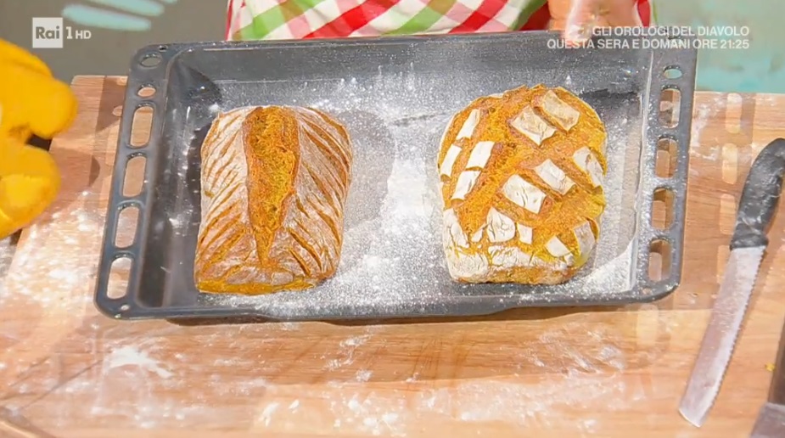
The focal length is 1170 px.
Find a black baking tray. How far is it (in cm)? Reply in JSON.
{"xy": [396, 167], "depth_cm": 97.5}
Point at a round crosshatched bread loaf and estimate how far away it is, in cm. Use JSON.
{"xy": [521, 187], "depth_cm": 90.0}
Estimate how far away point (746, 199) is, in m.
0.899
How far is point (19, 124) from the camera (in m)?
0.965
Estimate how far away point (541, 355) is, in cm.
87.4
